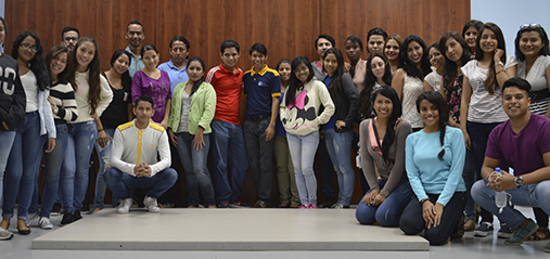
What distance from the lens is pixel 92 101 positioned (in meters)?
3.54

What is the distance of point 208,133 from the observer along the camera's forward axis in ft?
14.6

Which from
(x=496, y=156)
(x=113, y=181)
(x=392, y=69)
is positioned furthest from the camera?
(x=392, y=69)

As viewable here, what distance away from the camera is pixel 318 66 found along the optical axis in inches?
186

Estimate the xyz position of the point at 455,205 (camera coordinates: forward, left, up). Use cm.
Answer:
(286, -108, -45)

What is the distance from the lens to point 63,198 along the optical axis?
3406 millimetres

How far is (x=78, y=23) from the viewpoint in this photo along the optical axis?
4.95 metres

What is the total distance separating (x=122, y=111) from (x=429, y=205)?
269cm

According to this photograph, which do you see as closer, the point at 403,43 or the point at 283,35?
the point at 403,43

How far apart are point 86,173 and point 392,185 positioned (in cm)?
233

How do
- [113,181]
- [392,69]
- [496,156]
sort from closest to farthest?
[496,156] → [113,181] → [392,69]

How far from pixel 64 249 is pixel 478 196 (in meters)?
2.45

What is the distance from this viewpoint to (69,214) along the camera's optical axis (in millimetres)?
3437

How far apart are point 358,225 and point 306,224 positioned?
0.35m

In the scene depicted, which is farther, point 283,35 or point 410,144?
point 283,35

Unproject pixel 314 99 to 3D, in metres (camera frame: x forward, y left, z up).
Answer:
(4.26, -0.36, 0.28)

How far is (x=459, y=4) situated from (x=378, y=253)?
370 cm

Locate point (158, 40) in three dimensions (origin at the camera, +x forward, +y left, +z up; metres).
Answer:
(4.85, 1.25, 0.95)

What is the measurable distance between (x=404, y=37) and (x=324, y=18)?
899 mm

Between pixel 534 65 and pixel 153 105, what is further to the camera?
pixel 153 105

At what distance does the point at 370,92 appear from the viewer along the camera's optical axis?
4223 mm

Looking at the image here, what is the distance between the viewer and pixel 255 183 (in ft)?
15.2

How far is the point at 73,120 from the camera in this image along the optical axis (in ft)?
11.0
